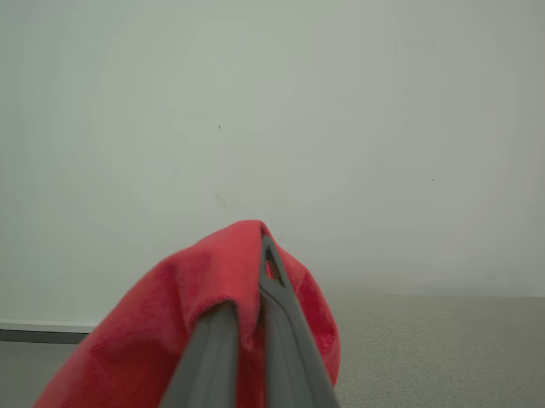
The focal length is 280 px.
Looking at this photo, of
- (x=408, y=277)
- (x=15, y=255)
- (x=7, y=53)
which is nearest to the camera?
(x=7, y=53)

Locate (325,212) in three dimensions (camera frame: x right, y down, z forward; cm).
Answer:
(12.8, 2.3, 69.6)

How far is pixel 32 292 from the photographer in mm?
615

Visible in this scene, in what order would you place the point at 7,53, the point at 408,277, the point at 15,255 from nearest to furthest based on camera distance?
the point at 7,53
the point at 15,255
the point at 408,277

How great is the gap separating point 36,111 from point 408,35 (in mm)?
773

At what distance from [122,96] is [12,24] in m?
0.224

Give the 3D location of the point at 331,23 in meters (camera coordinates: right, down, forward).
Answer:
(0.116, -0.358, 0.576)

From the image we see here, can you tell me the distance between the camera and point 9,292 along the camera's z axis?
60.4 centimetres

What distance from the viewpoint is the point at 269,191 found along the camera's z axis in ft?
2.147

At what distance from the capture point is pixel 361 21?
0.585 meters

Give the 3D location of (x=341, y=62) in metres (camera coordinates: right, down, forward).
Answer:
(0.141, -0.294, 0.600)

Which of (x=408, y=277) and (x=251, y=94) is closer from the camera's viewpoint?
(x=251, y=94)

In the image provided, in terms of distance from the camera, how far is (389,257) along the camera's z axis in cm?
76.8

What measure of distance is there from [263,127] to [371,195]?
0.316 m

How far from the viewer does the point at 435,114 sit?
0.668 m

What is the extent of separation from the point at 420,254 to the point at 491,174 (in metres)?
0.272

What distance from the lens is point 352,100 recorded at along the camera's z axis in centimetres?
62.7

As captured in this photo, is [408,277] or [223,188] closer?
[223,188]

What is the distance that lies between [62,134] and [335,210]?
0.622 m

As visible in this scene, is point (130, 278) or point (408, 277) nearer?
point (130, 278)

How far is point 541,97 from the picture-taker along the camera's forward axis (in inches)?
27.62

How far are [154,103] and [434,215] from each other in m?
0.729

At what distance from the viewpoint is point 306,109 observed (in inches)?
24.22
